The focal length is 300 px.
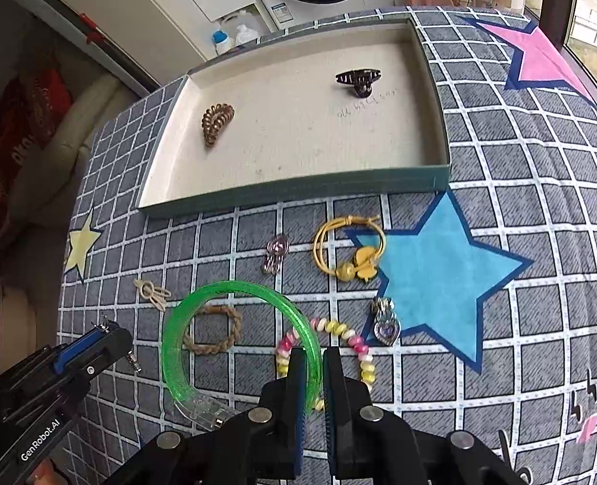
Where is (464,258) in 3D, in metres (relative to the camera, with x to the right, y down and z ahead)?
(0.114, 0.008, 0.183)

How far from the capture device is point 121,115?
1.491 ft

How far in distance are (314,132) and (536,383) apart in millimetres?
271

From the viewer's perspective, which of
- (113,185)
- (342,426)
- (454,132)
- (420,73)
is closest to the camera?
(342,426)

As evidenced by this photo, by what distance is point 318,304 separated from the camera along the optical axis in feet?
0.691

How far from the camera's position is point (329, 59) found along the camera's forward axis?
29.3cm

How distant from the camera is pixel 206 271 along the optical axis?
10.16 inches

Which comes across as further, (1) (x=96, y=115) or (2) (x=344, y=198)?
(1) (x=96, y=115)

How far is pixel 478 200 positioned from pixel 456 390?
0.450ft

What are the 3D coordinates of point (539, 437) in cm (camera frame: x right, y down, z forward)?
(16.7, 12.7, 11.8)

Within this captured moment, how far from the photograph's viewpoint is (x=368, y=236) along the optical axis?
214mm

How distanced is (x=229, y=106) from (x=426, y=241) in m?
0.252

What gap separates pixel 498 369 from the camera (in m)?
0.150

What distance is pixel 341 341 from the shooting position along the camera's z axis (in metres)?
0.196

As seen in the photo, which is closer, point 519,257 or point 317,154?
point 519,257

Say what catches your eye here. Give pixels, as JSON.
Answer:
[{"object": "green bangle", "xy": [185, 334]}]

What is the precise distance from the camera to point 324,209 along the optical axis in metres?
0.235

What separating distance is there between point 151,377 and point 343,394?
25.0 cm
